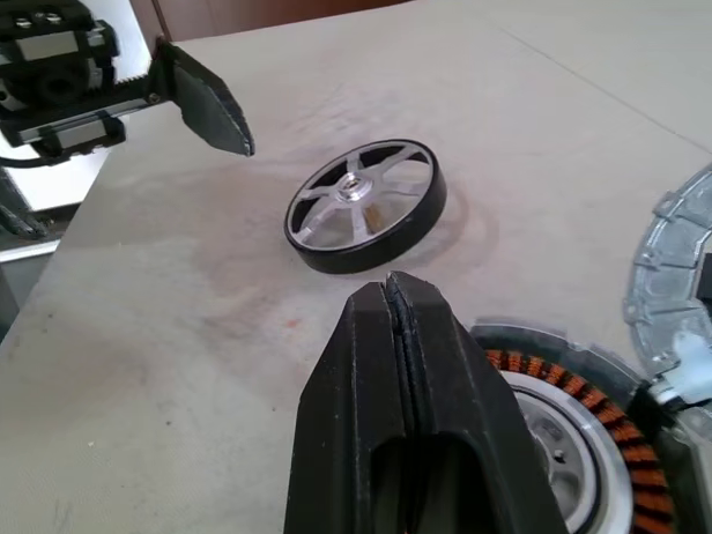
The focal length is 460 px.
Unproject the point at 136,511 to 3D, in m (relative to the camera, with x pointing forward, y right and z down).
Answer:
(0.150, -0.073, 0.082)

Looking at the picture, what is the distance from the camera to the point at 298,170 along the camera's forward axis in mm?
311

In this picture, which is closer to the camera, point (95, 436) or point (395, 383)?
point (395, 383)

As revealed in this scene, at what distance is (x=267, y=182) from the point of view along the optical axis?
12.05 inches

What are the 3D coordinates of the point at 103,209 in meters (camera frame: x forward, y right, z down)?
(0.309, -0.175, -0.040)

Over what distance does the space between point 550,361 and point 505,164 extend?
0.158 metres

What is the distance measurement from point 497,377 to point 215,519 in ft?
0.394

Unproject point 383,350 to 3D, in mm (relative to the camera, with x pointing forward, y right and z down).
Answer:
(69, 4, 13)

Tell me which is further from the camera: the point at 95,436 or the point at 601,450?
the point at 95,436

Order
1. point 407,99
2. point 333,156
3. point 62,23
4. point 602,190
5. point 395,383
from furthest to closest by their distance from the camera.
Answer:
1. point 407,99
2. point 333,156
3. point 602,190
4. point 62,23
5. point 395,383

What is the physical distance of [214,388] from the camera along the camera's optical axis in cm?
18.4

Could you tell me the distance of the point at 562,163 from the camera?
0.871ft

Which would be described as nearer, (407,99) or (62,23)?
(62,23)

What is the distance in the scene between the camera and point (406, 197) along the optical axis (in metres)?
0.223

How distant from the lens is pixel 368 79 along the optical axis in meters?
0.425

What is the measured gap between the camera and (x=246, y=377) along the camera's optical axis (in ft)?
0.609

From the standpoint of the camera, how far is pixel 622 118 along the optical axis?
293mm

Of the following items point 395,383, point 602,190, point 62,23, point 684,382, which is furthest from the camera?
point 602,190

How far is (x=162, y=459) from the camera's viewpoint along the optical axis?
163mm

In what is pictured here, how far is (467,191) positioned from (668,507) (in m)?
0.182

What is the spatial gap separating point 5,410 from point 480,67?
0.411 m

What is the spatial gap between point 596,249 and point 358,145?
17.8 centimetres
